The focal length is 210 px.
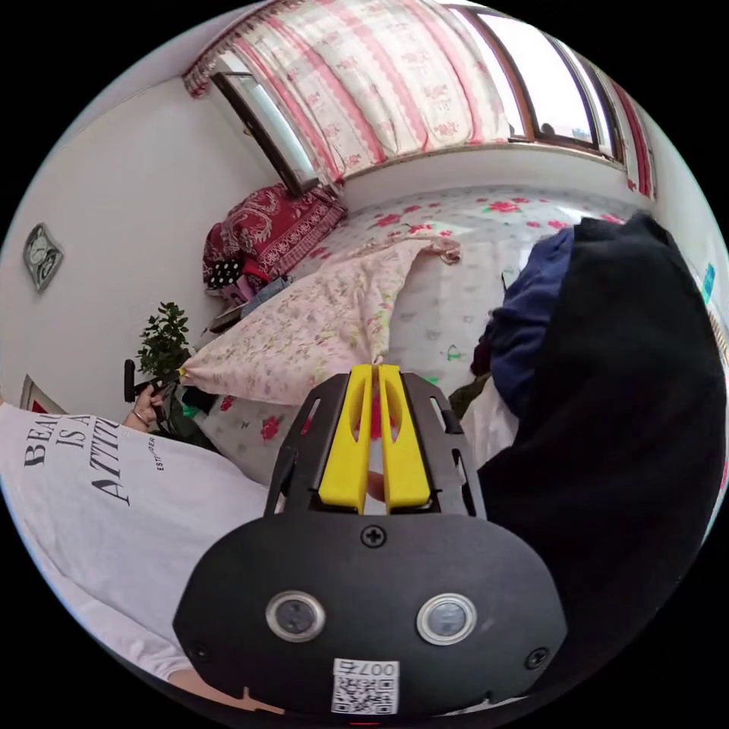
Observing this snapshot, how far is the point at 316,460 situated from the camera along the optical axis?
0.225ft

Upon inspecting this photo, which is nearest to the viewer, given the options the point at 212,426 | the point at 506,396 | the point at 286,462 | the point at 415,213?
the point at 286,462

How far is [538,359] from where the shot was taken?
15.5 centimetres

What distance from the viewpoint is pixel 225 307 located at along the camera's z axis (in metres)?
1.505

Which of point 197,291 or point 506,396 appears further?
point 197,291

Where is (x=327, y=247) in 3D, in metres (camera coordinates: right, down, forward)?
(-0.269, -0.899, 1.384)

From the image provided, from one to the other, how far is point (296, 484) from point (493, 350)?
347 mm

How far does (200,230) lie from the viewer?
119.3 centimetres

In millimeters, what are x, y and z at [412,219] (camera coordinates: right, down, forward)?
(308, -973, 1144)

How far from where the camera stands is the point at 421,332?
59.9 cm

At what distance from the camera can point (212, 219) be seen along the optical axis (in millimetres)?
1245

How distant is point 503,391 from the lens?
198 mm

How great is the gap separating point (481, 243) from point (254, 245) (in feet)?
4.385

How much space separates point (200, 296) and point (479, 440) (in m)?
1.966

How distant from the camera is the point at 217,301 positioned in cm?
148.2

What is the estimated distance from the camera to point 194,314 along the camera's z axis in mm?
1346

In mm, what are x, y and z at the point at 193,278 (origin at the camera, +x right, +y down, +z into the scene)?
(-1360, -735, 1268)

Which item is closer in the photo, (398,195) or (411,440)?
(411,440)

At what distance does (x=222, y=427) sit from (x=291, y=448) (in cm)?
86.2

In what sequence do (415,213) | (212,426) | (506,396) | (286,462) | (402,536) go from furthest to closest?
(415,213)
(212,426)
(506,396)
(286,462)
(402,536)

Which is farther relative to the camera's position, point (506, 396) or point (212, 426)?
point (212, 426)

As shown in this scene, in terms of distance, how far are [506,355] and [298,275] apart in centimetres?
135.7

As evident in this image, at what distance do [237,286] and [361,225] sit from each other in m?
1.009
